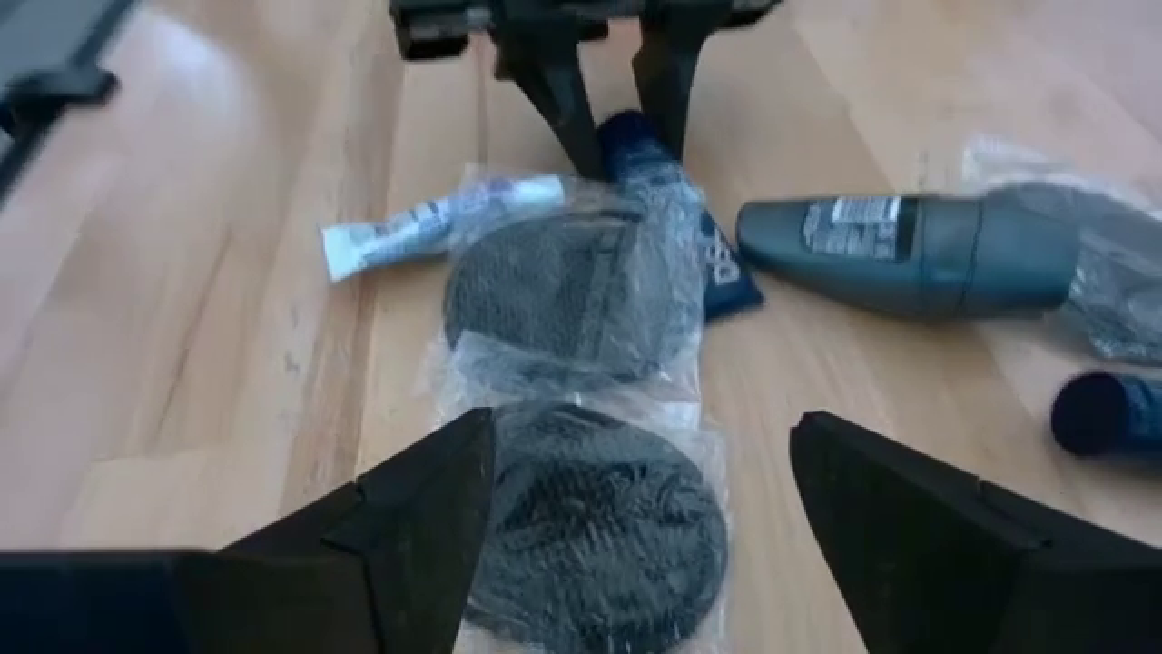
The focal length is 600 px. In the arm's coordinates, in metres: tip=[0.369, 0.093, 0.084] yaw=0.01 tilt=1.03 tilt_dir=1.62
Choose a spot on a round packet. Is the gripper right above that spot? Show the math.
Round packet: at (590, 518)
Spot straight below the gripper: (638, 564)
Offset right in the image ≈ -0.013 m
Offset up in the image ≈ 0.013 m
Image right, in the arm's axes = (cos(yaw), sin(yaw)) = (cos(0.01), sin(0.01)) = (1.000, 0.010)
Image up, in the arm's axes = (-sin(yaw), cos(yaw)) = (-0.010, 1.000)
Move = offset right * image right + offset up * image up = -0.013 * (1.000, 0.010) + 0.013 * (-0.010, 1.000) = (-0.013, 0.013) m
Target = tip + move = (0.369, 0.093) + (-0.013, 0.013) = (0.356, 0.106) m
Length of the move = sqrt((-0.013)^2 + 0.013^2) = 0.018 m
Lined up (within 0.02 m)? 0.018 < 0.02, so yes
